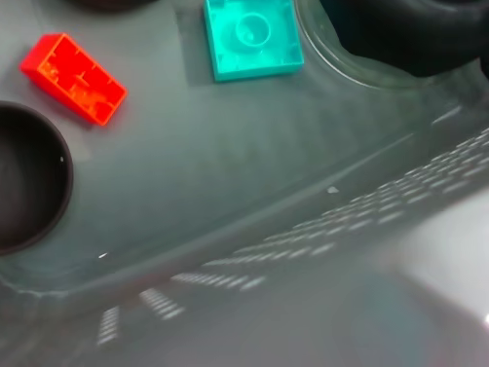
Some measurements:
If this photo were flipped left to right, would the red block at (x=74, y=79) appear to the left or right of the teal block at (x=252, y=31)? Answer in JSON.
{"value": "right"}
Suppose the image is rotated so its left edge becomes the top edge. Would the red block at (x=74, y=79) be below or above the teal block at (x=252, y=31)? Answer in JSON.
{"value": "above"}
